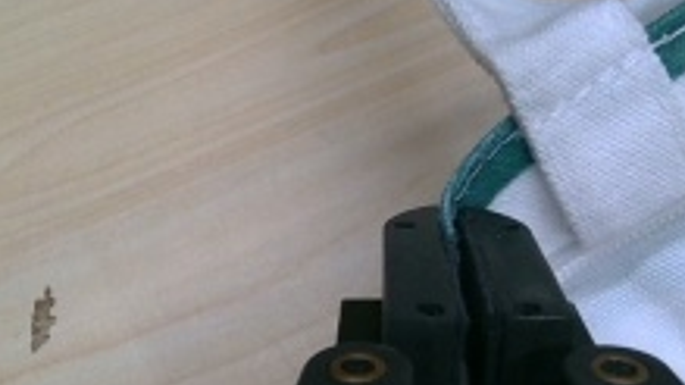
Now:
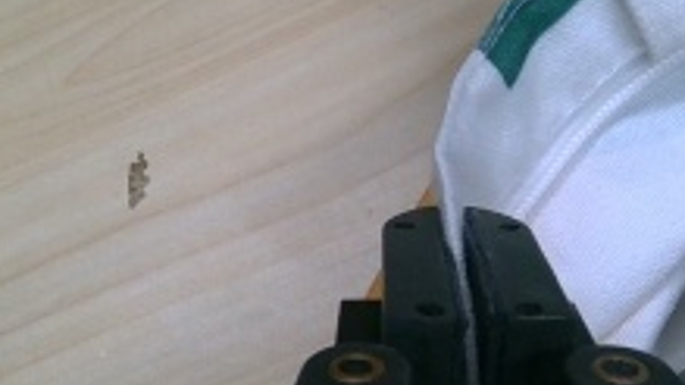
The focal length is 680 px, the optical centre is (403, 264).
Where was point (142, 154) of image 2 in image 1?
[49, 290]
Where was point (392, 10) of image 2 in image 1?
[333, 138]
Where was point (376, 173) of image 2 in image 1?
[305, 325]
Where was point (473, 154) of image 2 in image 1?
hidden
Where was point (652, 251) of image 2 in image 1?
out of view
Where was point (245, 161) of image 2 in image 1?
[163, 303]
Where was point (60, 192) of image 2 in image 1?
out of view
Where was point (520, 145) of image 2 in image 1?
hidden
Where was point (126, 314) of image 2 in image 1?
out of view
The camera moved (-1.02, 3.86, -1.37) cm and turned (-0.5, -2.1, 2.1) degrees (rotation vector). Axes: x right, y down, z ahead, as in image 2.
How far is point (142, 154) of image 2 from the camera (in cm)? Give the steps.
Match in image 1: (49, 290)
Lens distortion: small
Without the rotation = (49, 290) rotated by (0.5, 2.1, -2.1) degrees = (81, 296)
Parallax in y = 296 − 154 = 142 px
Pixels from centre = 296 − 264 = 32 px
Depth = (focal length × move down − pixels from centre × move ahead) ÷ parallax = (680 × 3.86 − 32 × (-1.37)) ÷ 142 = (2624.8 − (-43.84)) ÷ 142 = 2668.64 ÷ 142 = 18.8 cm
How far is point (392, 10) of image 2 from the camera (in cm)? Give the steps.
Match in image 1: (333, 138)
Lens distortion: small
Without the rotation = (333, 138) rotated by (0.5, 2.1, -2.1) degrees = (353, 134)
Parallax in y = 134 − 10 = 124 px
Pixels from centre = 134 − 264 = -130 px
Depth = (focal length × move down − pixels from centre × move ahead) ÷ parallax = (680 × 3.86 − (-130) × (-1.37)) ÷ 124 = (2624.8 − 178.1) ÷ 124 = 2446.7 ÷ 124 = 19.7 cm
